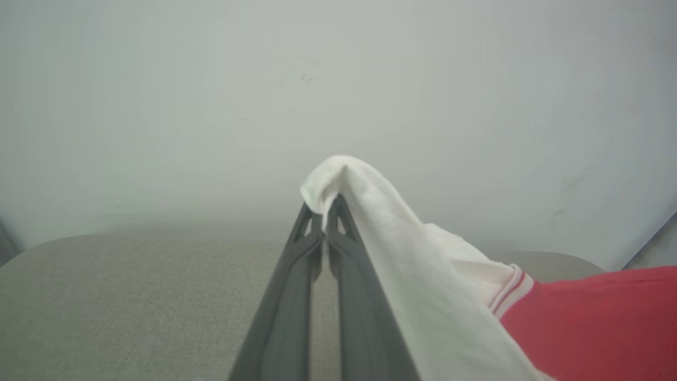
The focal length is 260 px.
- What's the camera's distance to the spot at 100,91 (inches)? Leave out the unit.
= 17.5
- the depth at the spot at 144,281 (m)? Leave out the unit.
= 0.341
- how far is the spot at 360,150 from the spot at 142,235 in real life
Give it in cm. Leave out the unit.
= 42.4
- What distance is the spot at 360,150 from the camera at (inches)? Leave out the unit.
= 21.7
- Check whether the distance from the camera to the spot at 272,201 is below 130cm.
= Yep.
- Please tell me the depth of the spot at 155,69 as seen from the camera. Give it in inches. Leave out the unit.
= 17.2
